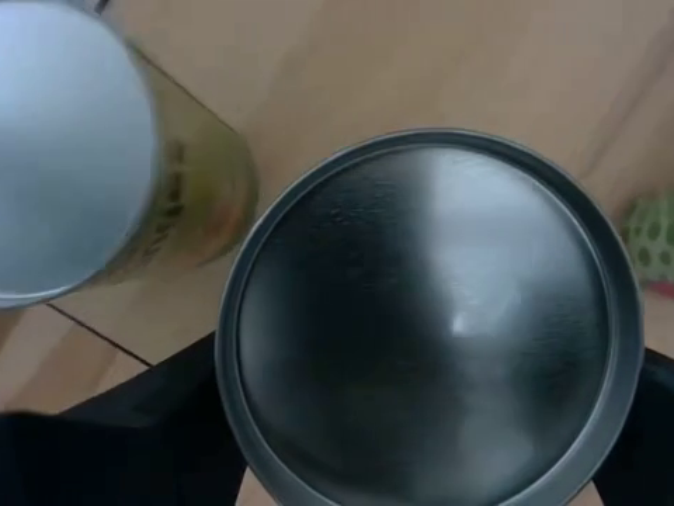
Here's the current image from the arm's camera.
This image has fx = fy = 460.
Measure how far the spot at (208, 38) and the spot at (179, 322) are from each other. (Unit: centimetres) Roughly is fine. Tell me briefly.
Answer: 12 centimetres or so.
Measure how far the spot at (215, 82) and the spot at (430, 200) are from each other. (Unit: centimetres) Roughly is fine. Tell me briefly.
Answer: 15 centimetres or so.
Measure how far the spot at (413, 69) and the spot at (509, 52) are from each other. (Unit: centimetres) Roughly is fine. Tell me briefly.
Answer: 4 centimetres or so.
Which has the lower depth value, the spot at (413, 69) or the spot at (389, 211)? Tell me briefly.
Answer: The spot at (389, 211) is closest.
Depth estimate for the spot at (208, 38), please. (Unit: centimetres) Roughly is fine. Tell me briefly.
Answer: About 19 centimetres.
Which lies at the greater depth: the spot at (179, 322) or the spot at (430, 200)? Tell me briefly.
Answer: The spot at (179, 322) lies farther out.
